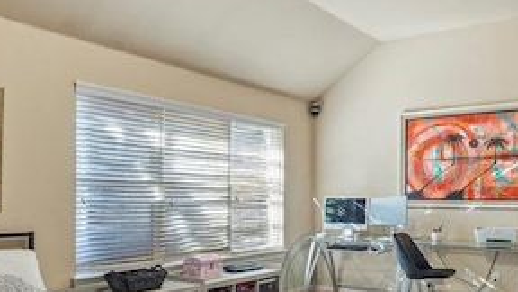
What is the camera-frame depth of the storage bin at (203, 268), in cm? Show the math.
Edges: (182, 267), (223, 266)
Real span parallel to the image plane ≈ 35.2 cm
Span in pixels = √((223 - 182)² + (267 - 266)²) = 41 px
Focal length ≈ 520 px
Depth = focal length × real span / span in pixels = 520 × 35.2 / 41 = 446.4 cm
